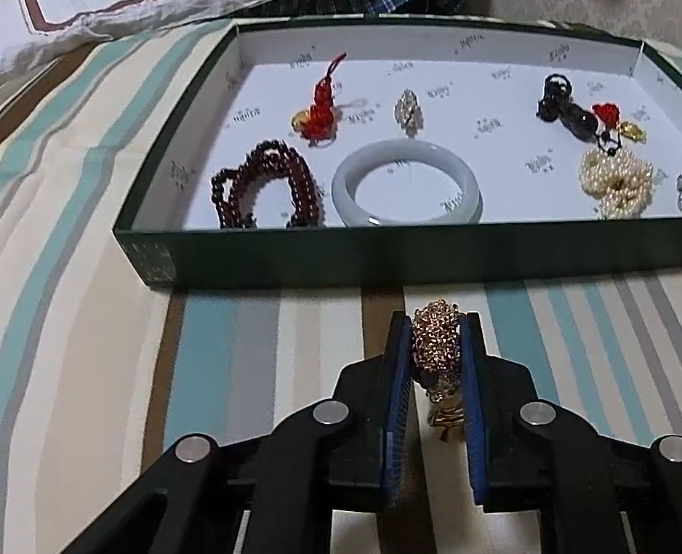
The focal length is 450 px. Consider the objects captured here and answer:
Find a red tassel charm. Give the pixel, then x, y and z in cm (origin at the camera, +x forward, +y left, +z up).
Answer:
(320, 107), at (24.6, 1.4, 9.7)

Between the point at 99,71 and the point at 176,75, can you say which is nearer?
the point at 176,75

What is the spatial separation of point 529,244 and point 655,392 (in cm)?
7.9

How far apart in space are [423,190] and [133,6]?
527 millimetres

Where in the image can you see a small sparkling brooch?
(408, 108)

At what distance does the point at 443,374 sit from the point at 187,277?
0.113 meters

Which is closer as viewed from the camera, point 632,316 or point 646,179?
point 632,316

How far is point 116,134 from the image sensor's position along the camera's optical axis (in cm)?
26.6

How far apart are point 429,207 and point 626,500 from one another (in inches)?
6.56

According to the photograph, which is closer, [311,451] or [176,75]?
[311,451]

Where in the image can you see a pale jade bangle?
(406, 193)

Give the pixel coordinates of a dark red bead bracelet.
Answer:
(265, 191)

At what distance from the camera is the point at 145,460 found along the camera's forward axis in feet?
0.464

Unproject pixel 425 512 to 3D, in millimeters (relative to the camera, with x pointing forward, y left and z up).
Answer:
(126, -23, -75)

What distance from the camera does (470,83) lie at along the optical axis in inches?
11.01

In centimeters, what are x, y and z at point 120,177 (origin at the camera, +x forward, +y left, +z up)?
(23.8, 13.3, 5.2)

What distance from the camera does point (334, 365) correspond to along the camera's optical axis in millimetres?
162

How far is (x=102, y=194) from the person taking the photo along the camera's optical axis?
0.229 meters

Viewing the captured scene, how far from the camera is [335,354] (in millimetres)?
165

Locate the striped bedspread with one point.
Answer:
(36, 329)

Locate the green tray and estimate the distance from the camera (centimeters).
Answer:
(509, 249), 16.0 centimeters

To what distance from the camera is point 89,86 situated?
0.323 meters

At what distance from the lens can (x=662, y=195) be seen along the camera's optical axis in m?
0.201
